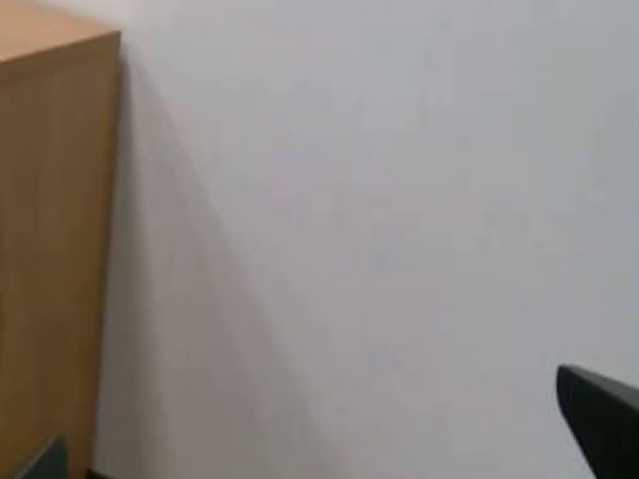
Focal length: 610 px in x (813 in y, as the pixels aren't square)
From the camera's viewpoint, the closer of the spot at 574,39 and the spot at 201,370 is the spot at 574,39.
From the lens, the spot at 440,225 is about 575 millimetres away.
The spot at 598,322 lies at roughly 578 millimetres from the camera.
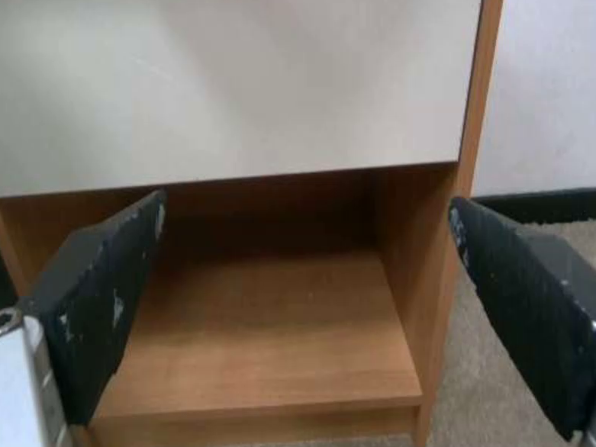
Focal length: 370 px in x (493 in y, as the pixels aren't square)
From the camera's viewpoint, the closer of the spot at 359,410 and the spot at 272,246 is the spot at 359,410.
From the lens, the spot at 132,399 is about 407 millimetres away.
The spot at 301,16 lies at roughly 233 millimetres from the camera.
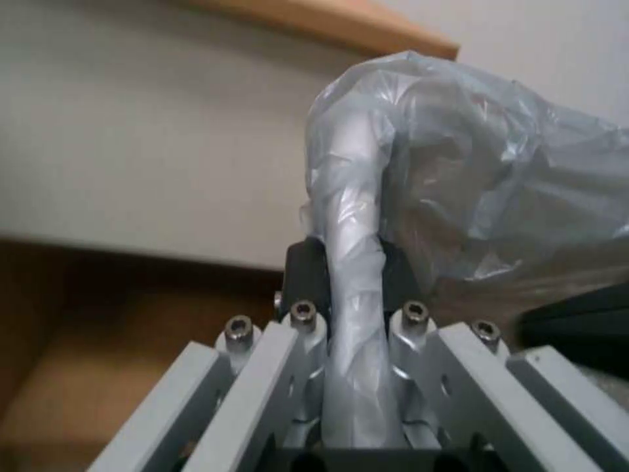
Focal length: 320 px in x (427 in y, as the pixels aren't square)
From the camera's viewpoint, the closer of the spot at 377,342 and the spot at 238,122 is the spot at 377,342.
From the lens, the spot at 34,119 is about 201 millimetres away.
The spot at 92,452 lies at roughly 362 millimetres from the camera.
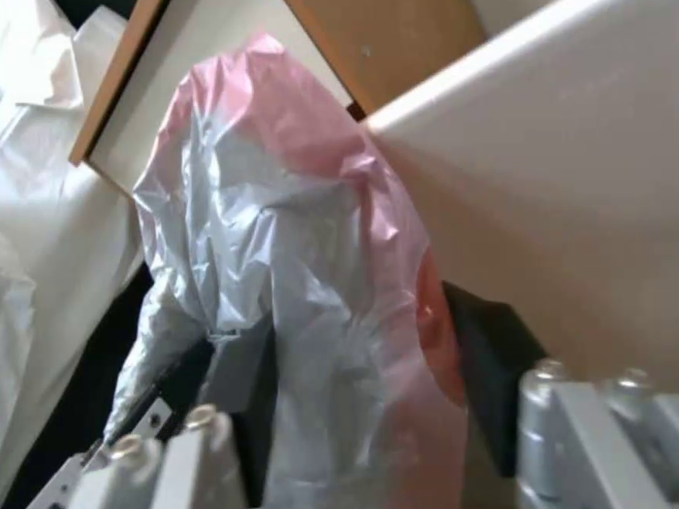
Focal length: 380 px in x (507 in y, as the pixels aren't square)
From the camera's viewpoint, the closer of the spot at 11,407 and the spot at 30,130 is the spot at 11,407.
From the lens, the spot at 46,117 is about 554 millimetres away.
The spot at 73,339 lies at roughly 505 millimetres from the camera.
